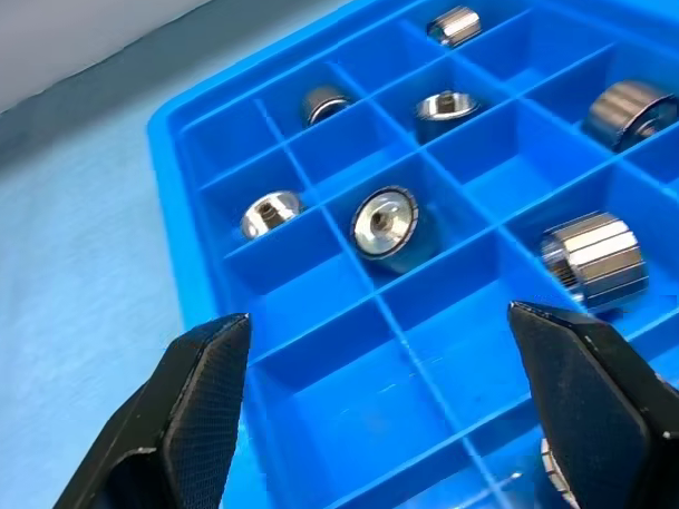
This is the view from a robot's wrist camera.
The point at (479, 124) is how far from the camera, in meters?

0.199 m

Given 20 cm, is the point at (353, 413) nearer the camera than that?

Yes

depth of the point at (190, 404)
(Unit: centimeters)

6.7 cm

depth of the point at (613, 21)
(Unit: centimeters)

18.9 cm

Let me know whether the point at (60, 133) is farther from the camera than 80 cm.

No

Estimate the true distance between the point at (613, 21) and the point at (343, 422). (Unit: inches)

8.1 in

